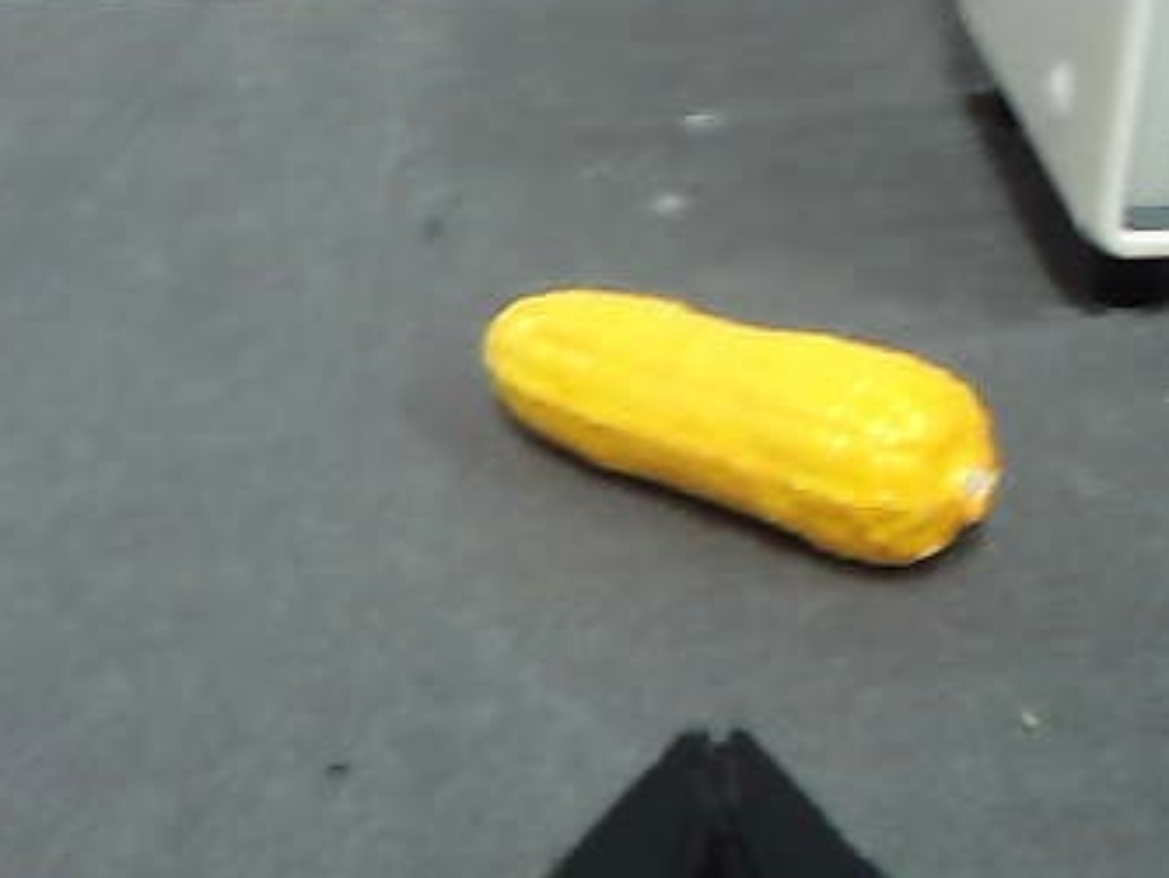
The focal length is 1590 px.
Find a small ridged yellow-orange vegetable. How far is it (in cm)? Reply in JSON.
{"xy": [845, 442], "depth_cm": 33.3}
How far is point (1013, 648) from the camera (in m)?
0.326
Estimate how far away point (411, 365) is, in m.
0.432
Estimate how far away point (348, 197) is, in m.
0.529
